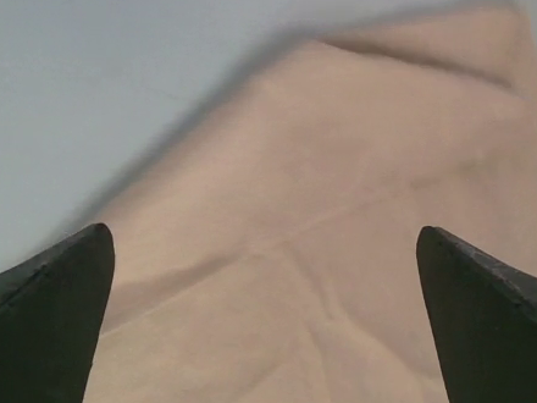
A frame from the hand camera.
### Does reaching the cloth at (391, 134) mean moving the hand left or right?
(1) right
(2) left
(1) right

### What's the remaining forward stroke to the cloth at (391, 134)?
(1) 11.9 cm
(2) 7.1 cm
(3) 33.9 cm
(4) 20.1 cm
(4) 20.1 cm

